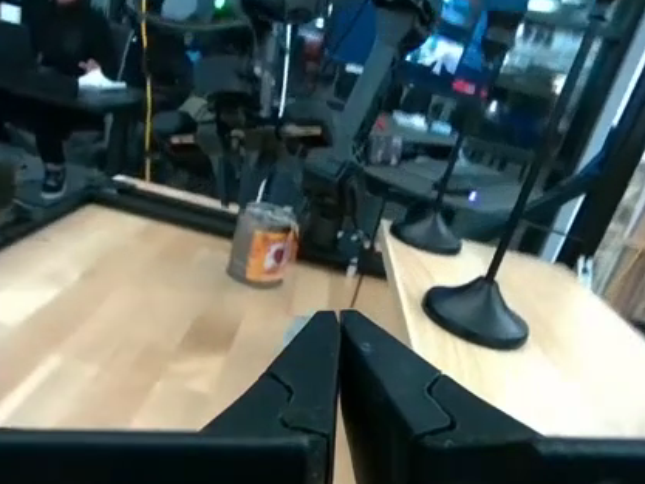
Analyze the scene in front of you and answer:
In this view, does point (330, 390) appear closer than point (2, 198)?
Yes

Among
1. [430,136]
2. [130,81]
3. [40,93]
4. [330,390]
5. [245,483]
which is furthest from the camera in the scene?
[130,81]

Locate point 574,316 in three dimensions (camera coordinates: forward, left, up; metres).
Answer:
(0.408, -0.199, -0.059)

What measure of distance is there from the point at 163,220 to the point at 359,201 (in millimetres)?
307

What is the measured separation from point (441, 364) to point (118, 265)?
44.7 centimetres

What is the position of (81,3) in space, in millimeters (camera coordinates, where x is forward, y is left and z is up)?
(2316, 1158, 1144)

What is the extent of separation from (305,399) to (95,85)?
2555 millimetres

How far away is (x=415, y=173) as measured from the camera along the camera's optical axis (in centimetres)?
135.6

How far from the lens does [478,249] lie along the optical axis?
0.522 meters

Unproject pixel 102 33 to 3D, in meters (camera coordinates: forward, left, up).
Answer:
(2.380, 1.079, 1.025)

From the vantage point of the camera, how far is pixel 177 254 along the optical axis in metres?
0.676

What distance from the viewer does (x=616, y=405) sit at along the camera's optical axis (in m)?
0.288

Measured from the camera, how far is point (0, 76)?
2.016 meters

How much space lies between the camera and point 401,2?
0.673 m

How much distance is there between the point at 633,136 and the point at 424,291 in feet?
1.635

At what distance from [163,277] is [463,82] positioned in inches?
49.42

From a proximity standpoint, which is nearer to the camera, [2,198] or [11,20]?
[2,198]

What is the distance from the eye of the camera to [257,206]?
2.096ft

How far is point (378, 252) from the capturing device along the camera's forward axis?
0.806 meters

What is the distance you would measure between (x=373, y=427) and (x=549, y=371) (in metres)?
0.270

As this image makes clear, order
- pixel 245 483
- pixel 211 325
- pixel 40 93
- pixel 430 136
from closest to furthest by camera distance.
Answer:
pixel 245 483 < pixel 211 325 < pixel 430 136 < pixel 40 93

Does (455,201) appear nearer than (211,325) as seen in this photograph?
No

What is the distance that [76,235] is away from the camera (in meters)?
0.643
